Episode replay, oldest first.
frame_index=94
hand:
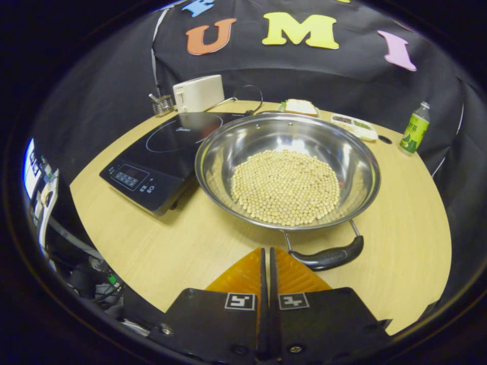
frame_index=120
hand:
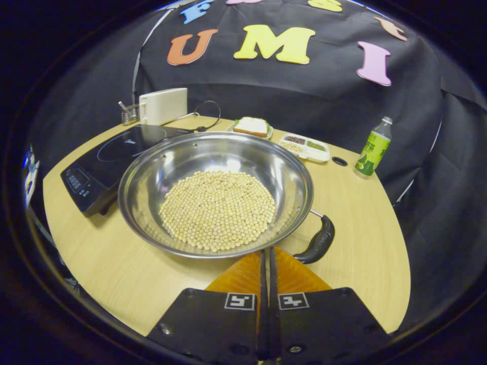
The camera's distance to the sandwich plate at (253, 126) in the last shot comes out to fifty-three centimetres.
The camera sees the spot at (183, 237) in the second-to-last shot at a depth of twenty-one centimetres.
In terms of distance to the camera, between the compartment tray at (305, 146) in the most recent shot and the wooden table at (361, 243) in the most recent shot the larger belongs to the compartment tray.
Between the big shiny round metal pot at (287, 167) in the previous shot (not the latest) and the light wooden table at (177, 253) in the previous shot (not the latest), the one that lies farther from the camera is the big shiny round metal pot.
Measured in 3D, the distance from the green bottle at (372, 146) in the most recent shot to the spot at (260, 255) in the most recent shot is forty-three centimetres.
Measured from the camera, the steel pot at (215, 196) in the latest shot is twenty-six centimetres away.
